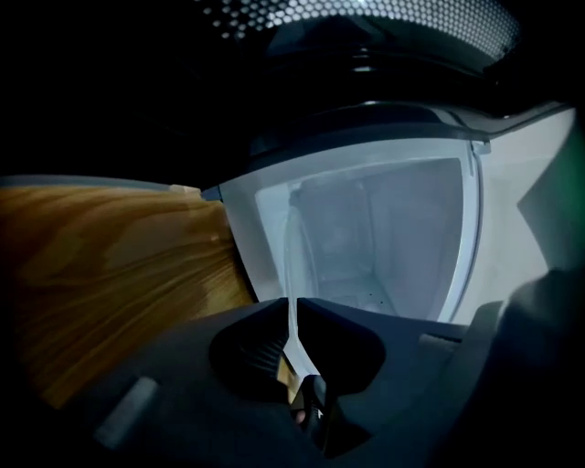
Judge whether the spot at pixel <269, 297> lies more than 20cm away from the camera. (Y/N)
N.

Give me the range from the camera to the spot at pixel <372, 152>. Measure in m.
Around 0.081m.

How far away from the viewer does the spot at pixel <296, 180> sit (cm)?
The depth is 10.5cm.

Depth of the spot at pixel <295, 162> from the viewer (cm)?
Estimated at 8.8cm.

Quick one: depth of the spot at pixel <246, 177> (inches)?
Approximately 3.7in.

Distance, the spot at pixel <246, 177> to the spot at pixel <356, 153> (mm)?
Somewhere around 80mm.

